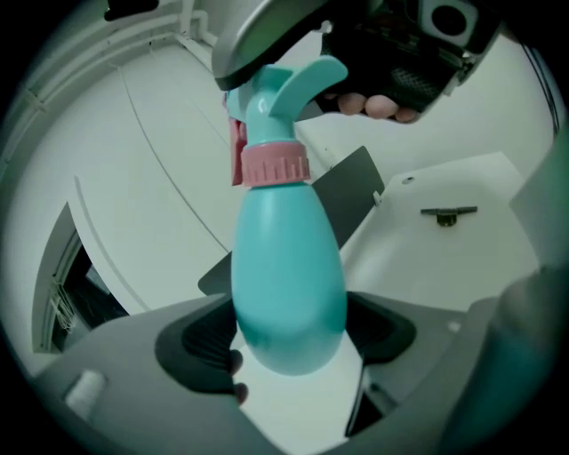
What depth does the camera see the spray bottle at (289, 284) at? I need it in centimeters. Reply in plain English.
From where the picture was taken, the spray bottle at (289, 284) is about 5.0 cm away.
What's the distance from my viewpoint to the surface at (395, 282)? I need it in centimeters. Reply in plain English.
From the viewpoint of this photo, the surface at (395, 282) is 23.5 cm away.
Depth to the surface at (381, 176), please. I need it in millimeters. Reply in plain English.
The surface at (381, 176) appears at a camera distance of 671 mm.
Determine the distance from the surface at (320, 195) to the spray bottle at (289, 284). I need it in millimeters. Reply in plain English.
Taking depth into account, the surface at (320, 195) and the spray bottle at (289, 284) are 390 mm apart.
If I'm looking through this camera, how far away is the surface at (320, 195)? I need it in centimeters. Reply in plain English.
The surface at (320, 195) is at a depth of 40.6 cm.
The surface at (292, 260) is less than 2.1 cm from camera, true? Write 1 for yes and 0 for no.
0
